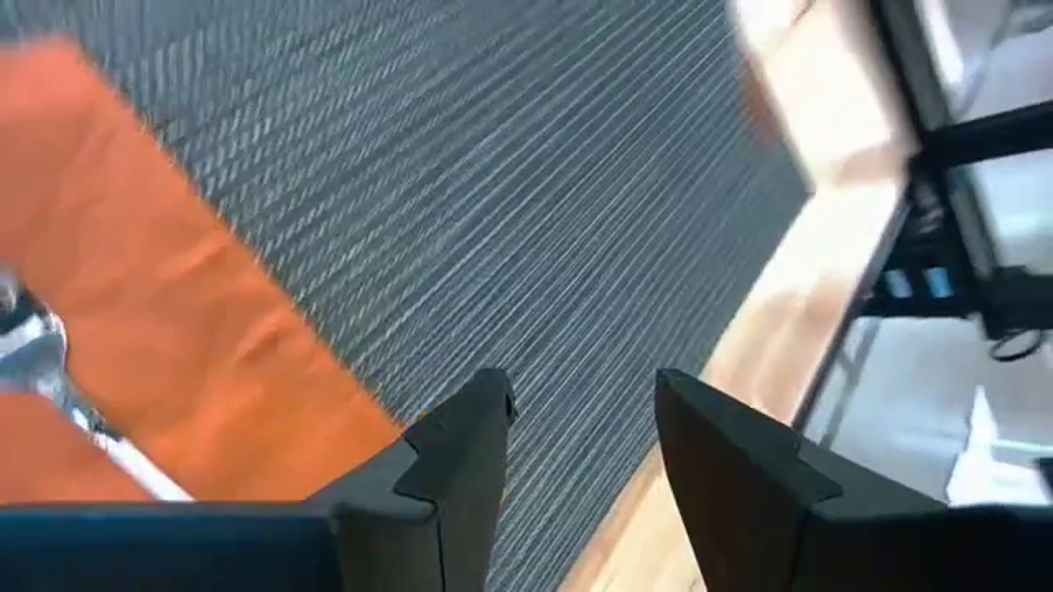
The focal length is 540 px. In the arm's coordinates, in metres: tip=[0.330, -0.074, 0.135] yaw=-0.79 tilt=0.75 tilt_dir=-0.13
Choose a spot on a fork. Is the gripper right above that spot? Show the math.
Fork: pixel (66, 403)
Where the gripper would land: (355, 367)
Offset right in the image ~ -0.093 m
Offset up in the image ~ -0.009 m
Image right, in the arm's axes = (cos(yaw), sin(yaw)) = (cos(-0.79), sin(-0.79)) = (0.704, -0.710)
Image up, in the arm's axes = (-sin(yaw), cos(yaw)) = (0.710, 0.704)
Move = offset right * image right + offset up * image up = -0.093 * (0.704, -0.710) + (-0.009) * (0.710, 0.704) = (-0.072, 0.060) m
Target = tip + move = (0.330, -0.074) + (-0.072, 0.060) = (0.258, -0.014) m
Distance to move = sqrt((-0.072)**2 + 0.060**2) = 0.094 m
Lined up (within 0.02 m)? 0.094 >= 0.02, so no
